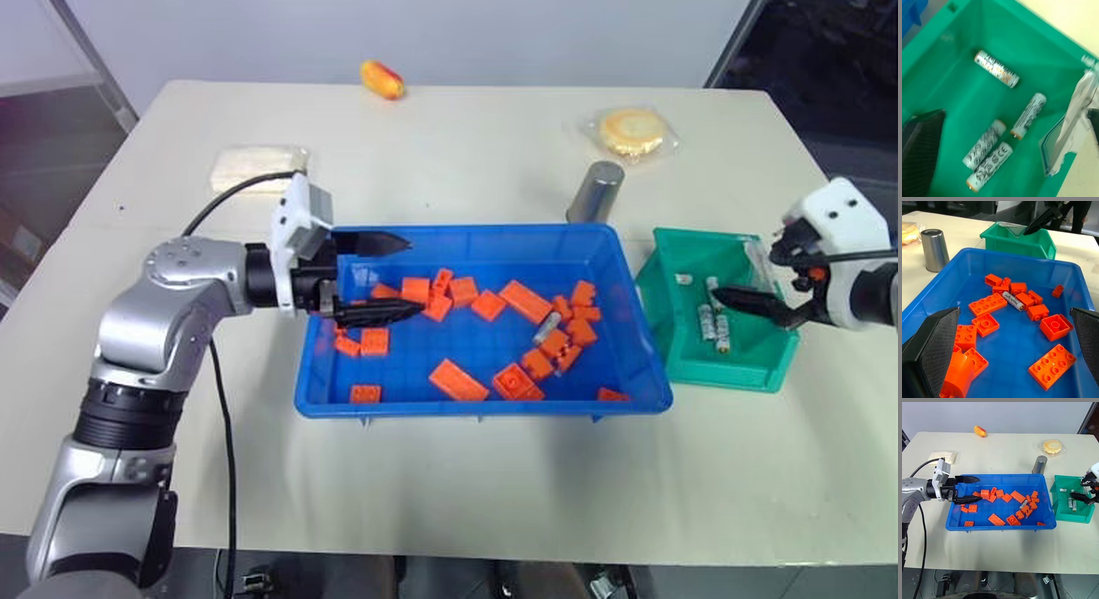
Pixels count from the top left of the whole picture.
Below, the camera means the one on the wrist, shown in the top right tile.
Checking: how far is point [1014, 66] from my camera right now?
About 220 millimeters

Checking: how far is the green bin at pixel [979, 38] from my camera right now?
About 208 millimeters

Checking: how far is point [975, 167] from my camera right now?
About 189 millimeters

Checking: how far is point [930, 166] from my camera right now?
About 73 millimeters

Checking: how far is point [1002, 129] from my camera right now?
About 205 millimeters

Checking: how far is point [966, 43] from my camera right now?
About 205 millimeters

